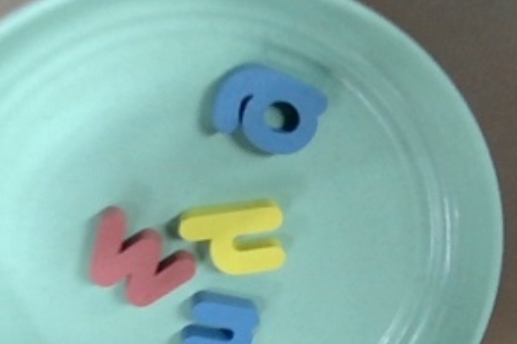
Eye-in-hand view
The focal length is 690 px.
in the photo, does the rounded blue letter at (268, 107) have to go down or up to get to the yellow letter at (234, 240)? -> down
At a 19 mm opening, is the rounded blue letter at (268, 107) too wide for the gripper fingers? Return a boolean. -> true
